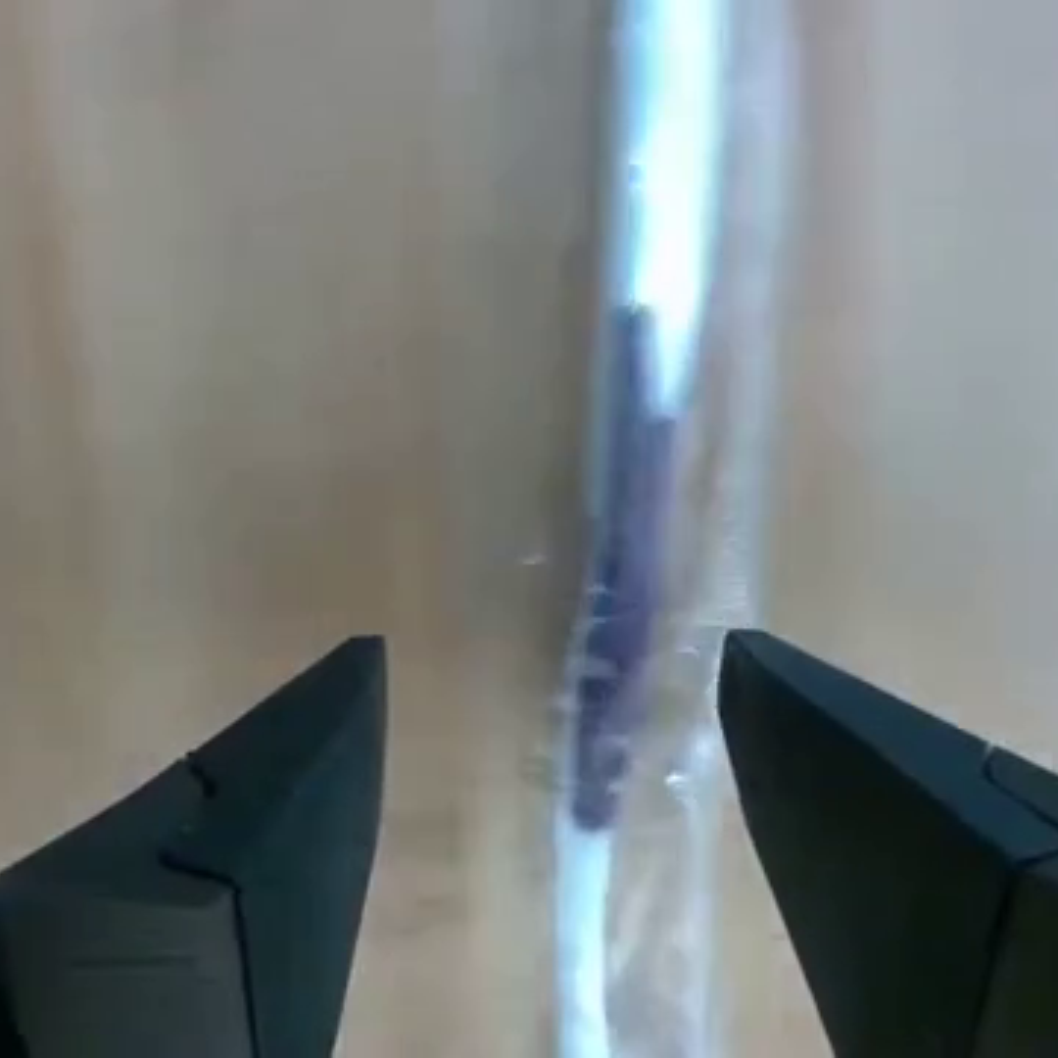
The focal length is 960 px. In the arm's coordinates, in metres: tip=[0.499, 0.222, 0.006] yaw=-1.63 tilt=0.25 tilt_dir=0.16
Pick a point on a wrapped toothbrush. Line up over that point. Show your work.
Wrapped toothbrush: at (621, 559)
Where the gripper would land: (574, 677)
Error right in the image ≈ 0.005 m
Error up in the image ≈ 0.013 m
Image right, in the arm's axes = (cos(yaw), sin(yaw)) = (cos(-1.63), sin(-1.63)) = (-0.059, -0.998)
Image up, in the arm's axes = (-sin(yaw), cos(yaw)) = (0.998, -0.059)
Move = error right × image right + error up × image up = 0.005 × (-0.059, -0.998) + 0.013 × (0.998, -0.059) = (0.013, -0.006) m
New position = tip + move = (0.499, 0.222) + (0.013, -0.006) = (0.512, 0.216) m
Distance to move = √(0.013² + (-0.006)²) = 0.014 m
Already lined up (within 0.02 m)? 0.014 < 0.02, so yes
